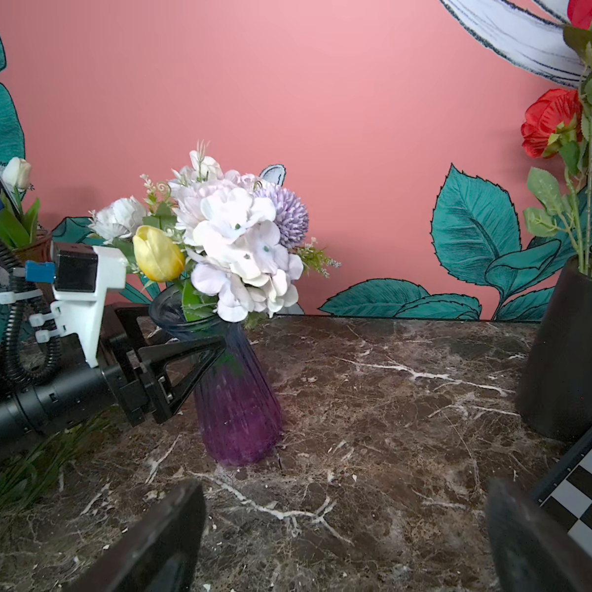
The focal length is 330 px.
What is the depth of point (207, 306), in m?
0.31
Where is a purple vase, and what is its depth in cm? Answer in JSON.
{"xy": [237, 403], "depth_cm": 38.7}
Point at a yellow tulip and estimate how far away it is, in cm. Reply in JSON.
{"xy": [161, 260], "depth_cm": 25.9}
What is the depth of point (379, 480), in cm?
40.9
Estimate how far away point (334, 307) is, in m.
0.73
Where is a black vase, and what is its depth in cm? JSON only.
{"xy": [582, 336], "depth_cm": 36.3}
